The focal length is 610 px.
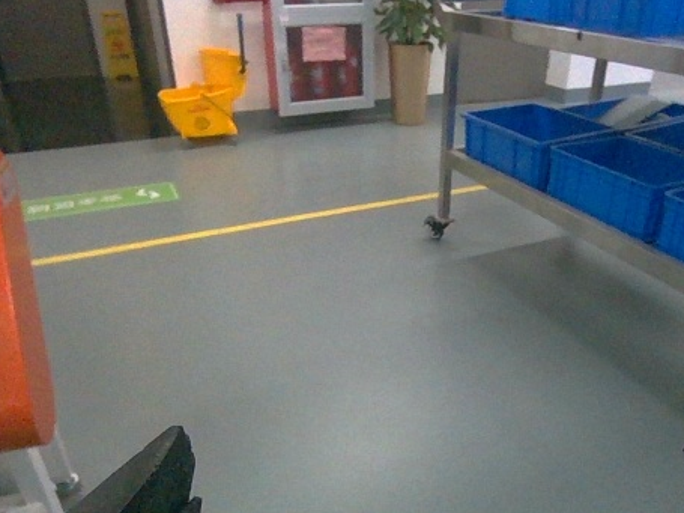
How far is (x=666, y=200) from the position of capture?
1.525 metres

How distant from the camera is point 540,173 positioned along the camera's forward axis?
197.6cm

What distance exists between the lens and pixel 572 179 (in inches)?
72.79

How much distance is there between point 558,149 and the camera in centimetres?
188.5

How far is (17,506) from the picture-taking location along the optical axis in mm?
1160

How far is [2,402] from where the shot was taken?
89.0 cm

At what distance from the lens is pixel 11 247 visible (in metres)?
0.943

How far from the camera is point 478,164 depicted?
227.7 cm

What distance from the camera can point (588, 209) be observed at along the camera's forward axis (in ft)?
5.908

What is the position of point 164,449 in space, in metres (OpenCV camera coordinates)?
(-0.027, 0.029, 0.093)

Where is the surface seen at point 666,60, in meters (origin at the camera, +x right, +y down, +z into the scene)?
(0.770, -0.466, 1.420)

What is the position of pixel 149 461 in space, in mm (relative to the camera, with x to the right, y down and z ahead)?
(-29, 31, 91)
